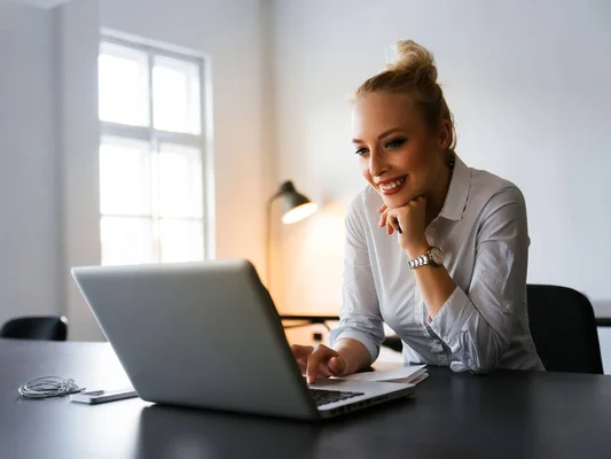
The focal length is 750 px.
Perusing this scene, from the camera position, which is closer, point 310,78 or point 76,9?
point 76,9

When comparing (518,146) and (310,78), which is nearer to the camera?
(518,146)

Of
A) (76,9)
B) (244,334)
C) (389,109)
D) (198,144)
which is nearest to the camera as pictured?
(244,334)

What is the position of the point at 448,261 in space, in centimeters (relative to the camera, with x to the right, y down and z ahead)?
(30, 7, 159)

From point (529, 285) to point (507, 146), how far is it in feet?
9.83

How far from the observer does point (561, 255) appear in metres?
4.37

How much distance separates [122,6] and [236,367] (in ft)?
14.3

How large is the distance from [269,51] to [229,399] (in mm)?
5204

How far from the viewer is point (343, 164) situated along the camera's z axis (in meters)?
5.40

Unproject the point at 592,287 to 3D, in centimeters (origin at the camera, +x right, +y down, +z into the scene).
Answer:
(161, 33, 423)

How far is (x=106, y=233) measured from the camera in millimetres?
4874

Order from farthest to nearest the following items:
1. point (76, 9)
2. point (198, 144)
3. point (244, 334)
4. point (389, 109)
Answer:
point (198, 144)
point (76, 9)
point (389, 109)
point (244, 334)

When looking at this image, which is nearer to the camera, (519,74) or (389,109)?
(389,109)

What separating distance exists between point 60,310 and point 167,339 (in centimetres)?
361

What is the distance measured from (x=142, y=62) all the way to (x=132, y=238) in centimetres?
122

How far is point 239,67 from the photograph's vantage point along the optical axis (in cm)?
569

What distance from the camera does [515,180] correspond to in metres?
4.54

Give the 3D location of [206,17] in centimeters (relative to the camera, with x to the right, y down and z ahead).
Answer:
(-72, -154, 543)

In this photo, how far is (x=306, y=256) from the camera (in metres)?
5.64

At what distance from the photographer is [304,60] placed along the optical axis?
18.7ft

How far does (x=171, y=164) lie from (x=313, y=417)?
4596mm

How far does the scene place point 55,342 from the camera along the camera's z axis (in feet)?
6.74

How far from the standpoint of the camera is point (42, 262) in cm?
430
